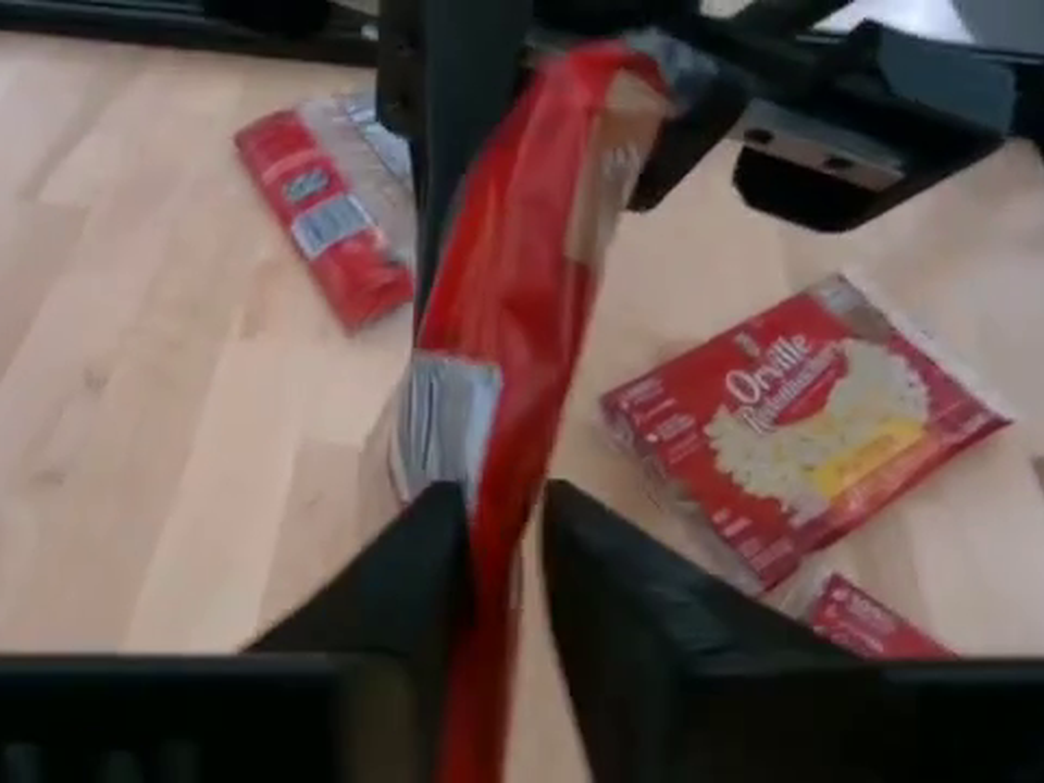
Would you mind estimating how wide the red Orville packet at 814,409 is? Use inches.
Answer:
Close to 4.0in.
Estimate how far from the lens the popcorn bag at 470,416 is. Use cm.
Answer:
I'd say 9.9cm.
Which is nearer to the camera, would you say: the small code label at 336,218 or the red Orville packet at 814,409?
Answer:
It looks like the red Orville packet is nearer.
